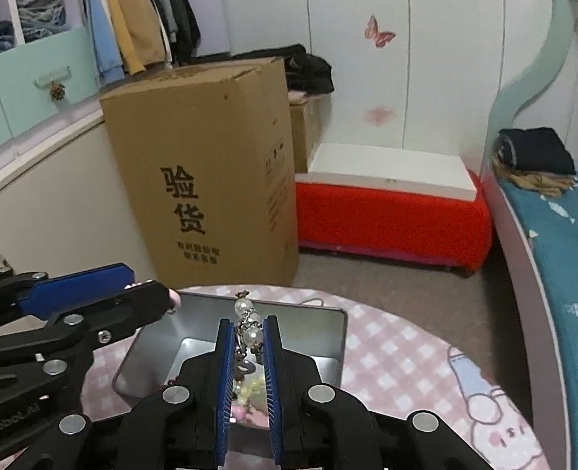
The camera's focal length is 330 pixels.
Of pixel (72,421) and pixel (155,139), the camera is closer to pixel (72,421).
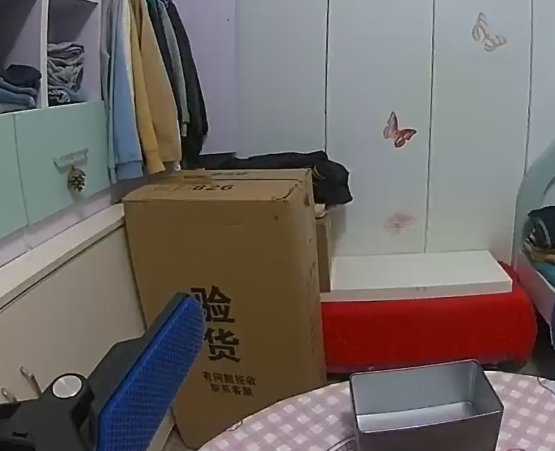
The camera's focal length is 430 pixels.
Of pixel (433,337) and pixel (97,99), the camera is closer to pixel (97,99).
